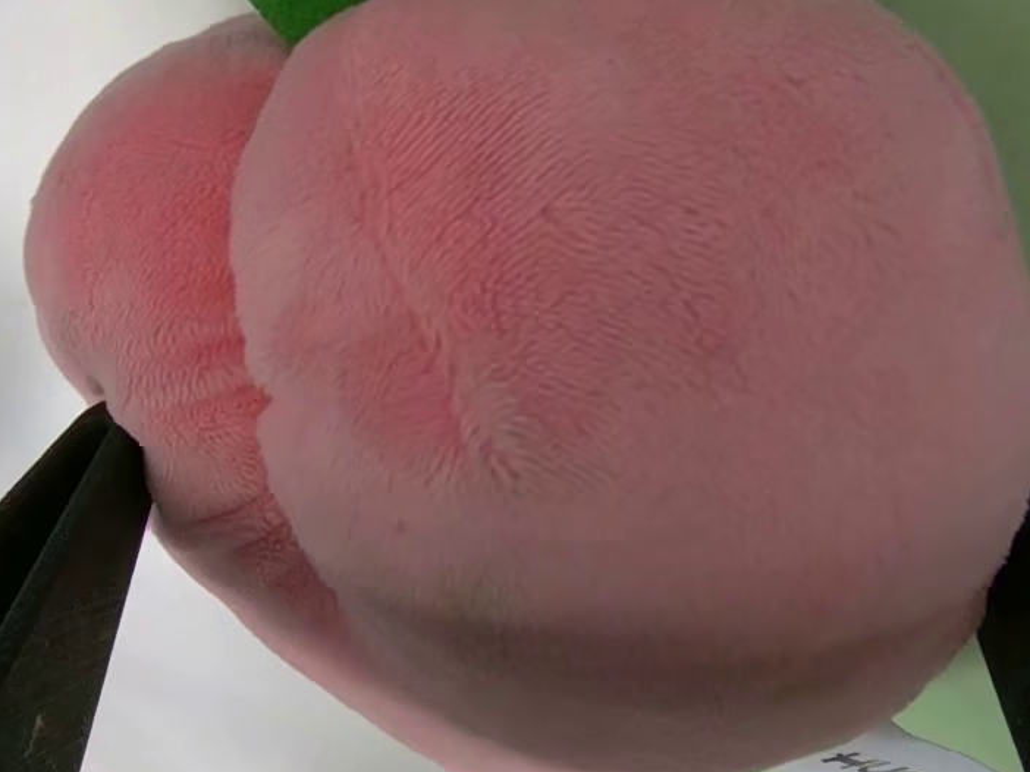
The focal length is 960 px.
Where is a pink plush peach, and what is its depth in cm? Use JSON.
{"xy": [539, 301], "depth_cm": 6.8}
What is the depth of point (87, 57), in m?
0.215
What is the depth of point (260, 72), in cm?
9.1
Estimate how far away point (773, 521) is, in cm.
7.1
